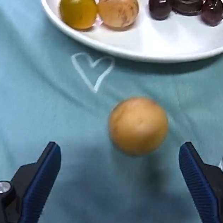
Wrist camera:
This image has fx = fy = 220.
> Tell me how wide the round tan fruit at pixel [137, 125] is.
About 45mm.
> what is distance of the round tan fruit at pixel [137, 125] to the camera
The camera is 151mm from the round tan fruit at pixel [137, 125].
